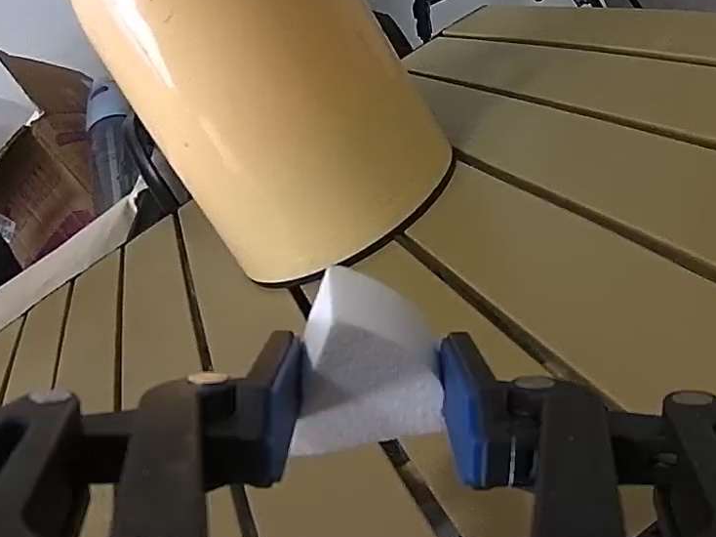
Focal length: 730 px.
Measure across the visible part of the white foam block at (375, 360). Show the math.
Physical size ≈ 3.2 cm
Endpoints: (366, 442), (385, 285)
Apparent size = √((385 − 366)² + (442 − 285)²) = 158 px
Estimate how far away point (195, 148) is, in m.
0.36
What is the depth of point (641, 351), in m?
0.21
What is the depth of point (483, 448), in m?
0.10
